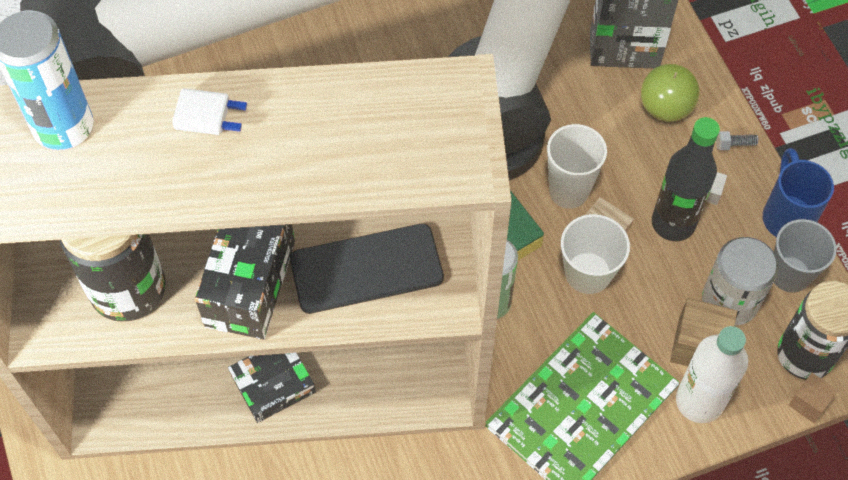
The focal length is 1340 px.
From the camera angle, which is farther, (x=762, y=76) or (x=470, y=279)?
(x=762, y=76)

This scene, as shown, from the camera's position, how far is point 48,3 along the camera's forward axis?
140.1 cm

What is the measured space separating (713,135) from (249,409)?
646 millimetres

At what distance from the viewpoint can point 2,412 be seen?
1.647 metres

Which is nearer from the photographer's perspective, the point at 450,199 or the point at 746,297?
the point at 450,199

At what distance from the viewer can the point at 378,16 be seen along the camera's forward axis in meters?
1.926

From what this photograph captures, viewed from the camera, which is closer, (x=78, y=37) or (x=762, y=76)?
(x=78, y=37)

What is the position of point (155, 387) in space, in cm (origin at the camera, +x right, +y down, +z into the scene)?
(-33.1, 18.2, 164.8)

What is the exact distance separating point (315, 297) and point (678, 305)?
21.57 inches

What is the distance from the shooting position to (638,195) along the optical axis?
179.0 centimetres

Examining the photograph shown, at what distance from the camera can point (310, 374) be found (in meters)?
1.656

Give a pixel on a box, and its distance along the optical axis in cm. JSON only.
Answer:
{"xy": [271, 383], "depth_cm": 161.9}

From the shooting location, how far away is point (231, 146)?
1.157 metres

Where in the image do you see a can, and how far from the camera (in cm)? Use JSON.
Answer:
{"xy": [741, 277], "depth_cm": 161.1}

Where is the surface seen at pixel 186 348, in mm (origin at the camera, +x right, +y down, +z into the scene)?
(-243, 111, 1371)

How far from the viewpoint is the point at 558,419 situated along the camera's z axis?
1.629 meters

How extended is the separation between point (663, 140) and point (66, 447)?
87.8 centimetres

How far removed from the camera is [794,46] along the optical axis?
2.747 m

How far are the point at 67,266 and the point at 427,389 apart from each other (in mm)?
473
